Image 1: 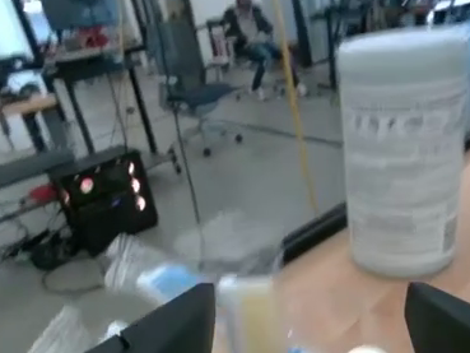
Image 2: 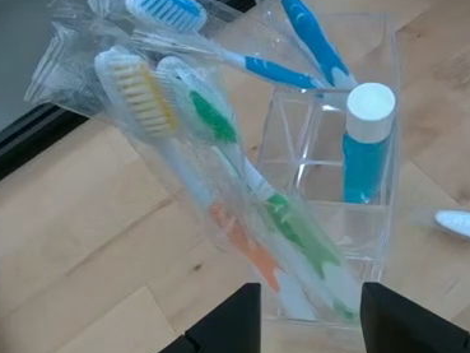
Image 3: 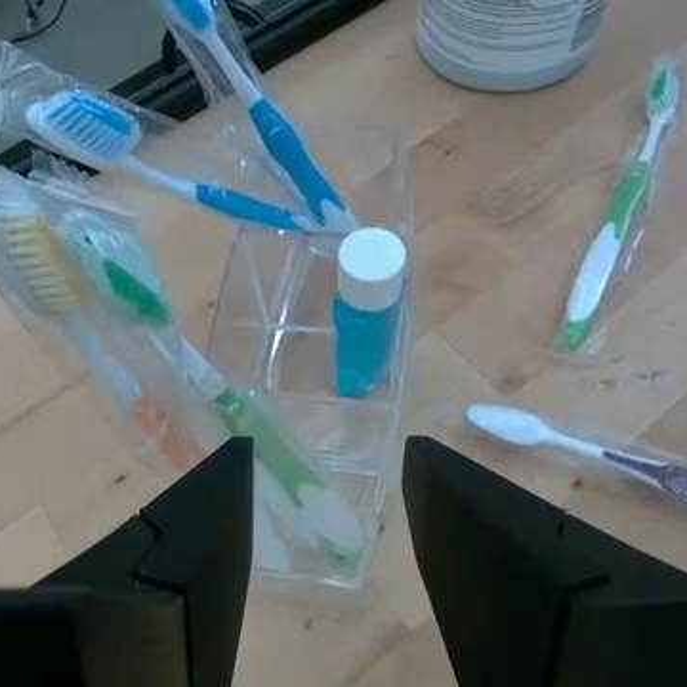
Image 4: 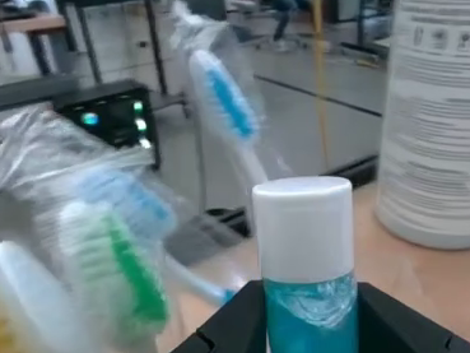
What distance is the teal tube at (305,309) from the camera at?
90mm
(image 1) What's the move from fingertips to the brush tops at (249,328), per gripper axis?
Left by 19mm, down by 37mm and forward by 40mm
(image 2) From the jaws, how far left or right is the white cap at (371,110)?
Right by 37mm
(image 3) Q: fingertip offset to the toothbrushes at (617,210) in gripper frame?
Right by 161mm, up by 16mm and forward by 212mm
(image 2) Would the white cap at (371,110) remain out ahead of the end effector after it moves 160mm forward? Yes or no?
No
